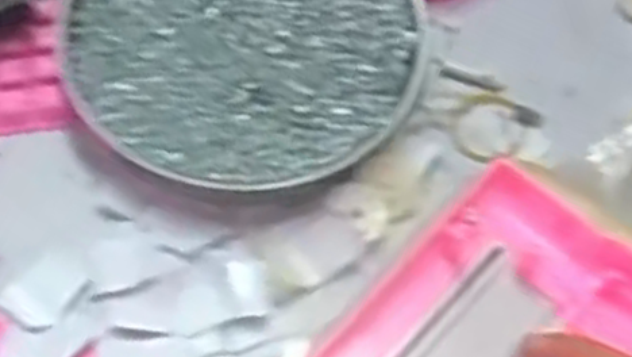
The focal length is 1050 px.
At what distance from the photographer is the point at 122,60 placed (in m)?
0.399

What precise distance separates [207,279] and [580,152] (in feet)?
0.494

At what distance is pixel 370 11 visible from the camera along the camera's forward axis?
410mm

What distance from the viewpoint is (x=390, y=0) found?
1.340 ft

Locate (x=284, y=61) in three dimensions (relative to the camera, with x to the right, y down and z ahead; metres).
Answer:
(-0.012, -0.045, 0.407)

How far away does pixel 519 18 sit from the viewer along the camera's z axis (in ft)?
1.421

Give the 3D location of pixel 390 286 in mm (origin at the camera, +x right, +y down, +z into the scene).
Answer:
(24, 34, 341)

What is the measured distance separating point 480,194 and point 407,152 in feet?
0.179

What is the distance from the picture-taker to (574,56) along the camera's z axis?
42.8cm

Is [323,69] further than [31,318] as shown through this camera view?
Yes

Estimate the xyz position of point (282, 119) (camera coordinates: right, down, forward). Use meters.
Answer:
(-0.013, -0.022, 0.398)

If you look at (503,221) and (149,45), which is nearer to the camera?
(503,221)

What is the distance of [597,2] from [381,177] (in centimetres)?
12.9

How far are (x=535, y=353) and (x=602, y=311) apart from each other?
0.111 feet

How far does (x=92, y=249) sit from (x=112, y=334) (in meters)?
0.035

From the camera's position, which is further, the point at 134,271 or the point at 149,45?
the point at 149,45

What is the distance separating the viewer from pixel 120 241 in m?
0.373

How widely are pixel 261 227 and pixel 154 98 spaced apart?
0.217ft

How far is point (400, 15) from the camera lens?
0.405 metres

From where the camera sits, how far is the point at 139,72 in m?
0.400

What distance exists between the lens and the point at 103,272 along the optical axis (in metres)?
0.366
